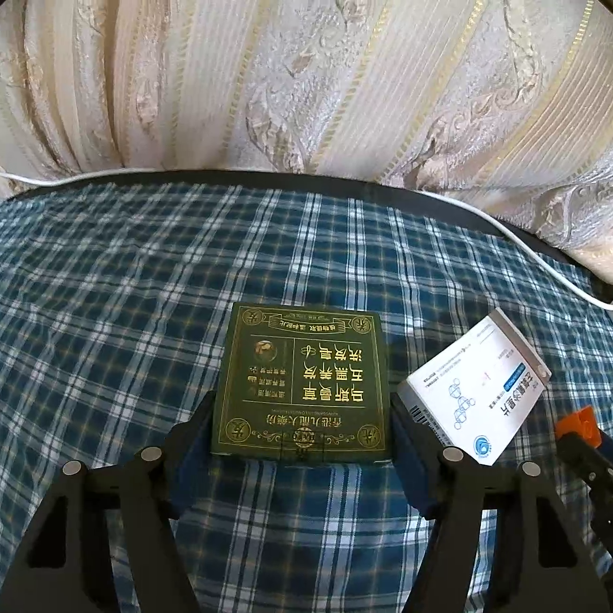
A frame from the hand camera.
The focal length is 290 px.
Set the gripper width for the green box @ <303, 386>: how wide is it in cm?

6.4 cm.

The blue checked cloth vs the small white box @ <476, 392>, which is nearer the lens?

The small white box.

Not the pixel distance, the real one: how far is the small white box @ <476, 392> from the blue checked cloth @ <76, 326> in cm?

24.0 cm.

I'd like the distance from the camera to the green box @ <303, 386>. In cm, please.

10.5 cm.

